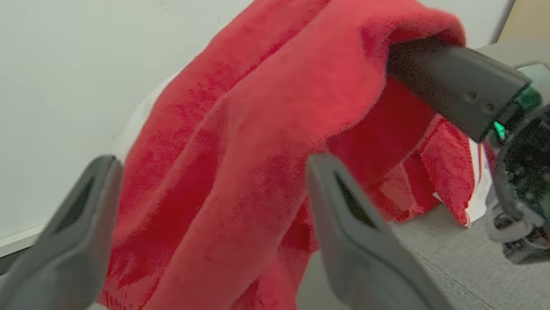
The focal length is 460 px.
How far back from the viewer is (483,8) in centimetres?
153.5

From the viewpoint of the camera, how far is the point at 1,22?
20.19 inches

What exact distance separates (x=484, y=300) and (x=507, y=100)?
0.952 ft

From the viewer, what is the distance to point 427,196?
19.64 inches

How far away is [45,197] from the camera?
2.260 ft

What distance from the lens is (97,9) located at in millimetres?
600

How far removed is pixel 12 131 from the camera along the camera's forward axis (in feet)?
1.95

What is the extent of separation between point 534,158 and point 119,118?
0.62m

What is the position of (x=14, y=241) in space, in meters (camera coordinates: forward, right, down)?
(0.678, -0.408, 0.139)

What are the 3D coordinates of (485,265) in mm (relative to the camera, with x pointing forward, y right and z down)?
(476, 199, 105)

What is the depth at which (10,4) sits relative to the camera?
512 mm

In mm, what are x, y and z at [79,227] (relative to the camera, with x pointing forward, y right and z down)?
(83, -37, 14)

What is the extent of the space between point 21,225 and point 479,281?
0.63 metres

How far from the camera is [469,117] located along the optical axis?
0.23 m

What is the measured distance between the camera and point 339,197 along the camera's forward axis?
9.5cm

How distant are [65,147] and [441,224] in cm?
52.4

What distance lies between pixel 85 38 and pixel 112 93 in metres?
0.10
